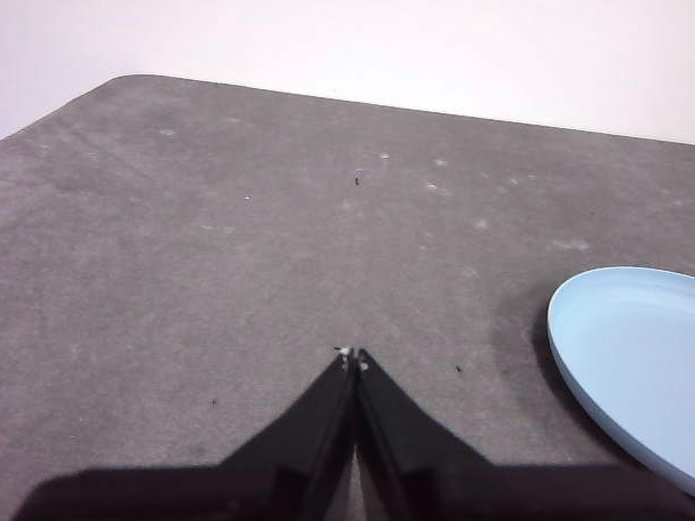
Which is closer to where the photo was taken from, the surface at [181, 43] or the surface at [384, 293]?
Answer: The surface at [384, 293]
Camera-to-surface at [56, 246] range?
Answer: Approx. 368 millimeters
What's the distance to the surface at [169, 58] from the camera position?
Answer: Approx. 737 millimeters
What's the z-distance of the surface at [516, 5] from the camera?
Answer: Approx. 676 millimeters
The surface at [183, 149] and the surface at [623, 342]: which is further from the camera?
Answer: The surface at [183, 149]
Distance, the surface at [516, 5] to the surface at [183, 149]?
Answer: Approx. 465 millimeters
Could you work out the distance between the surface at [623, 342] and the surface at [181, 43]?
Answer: Approx. 665 millimeters
